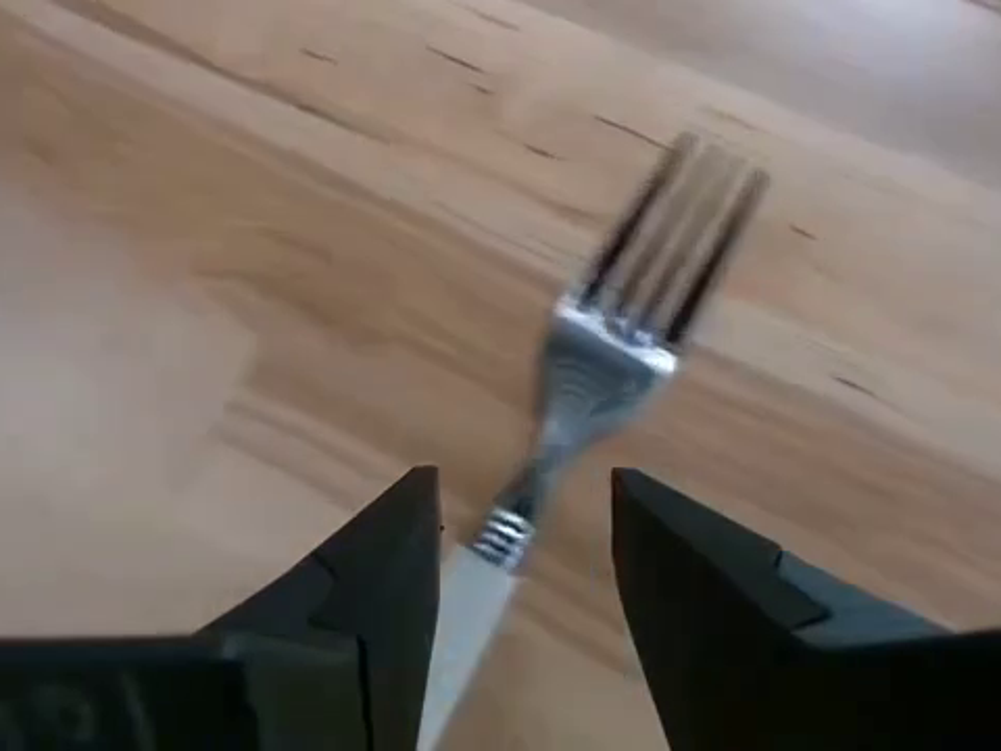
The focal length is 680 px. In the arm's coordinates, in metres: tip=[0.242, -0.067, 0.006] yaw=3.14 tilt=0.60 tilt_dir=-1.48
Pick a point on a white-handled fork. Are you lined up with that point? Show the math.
White-handled fork: pixel (614, 313)
Where the gripper would land, going straight down: (531, 498)
Gap right in the image ~ 0.017 m
Gap up in the image ~ 0.036 m
Image right, in the arm's axes = (cos(yaw), sin(yaw)) = (cos(3.14), sin(3.14)) = (-1.000, 0.002)
Image up, in the arm's axes = (-sin(yaw), cos(yaw)) = (-0.002, -1.000)
Move = gap right * image right + gap up * image up = 0.017 * (-1.000, 0.002) + 0.036 * (-0.002, -1.000) = (-0.017, -0.036) m
Goal = tip + move = (0.242, -0.067) + (-0.017, -0.036) = (0.225, -0.103) m
Distance to move = sqrt((-0.017)**2 + (-0.036)**2) = 0.040 m
Lined up (within 0.02 m)? 0.040 >= 0.02, so no
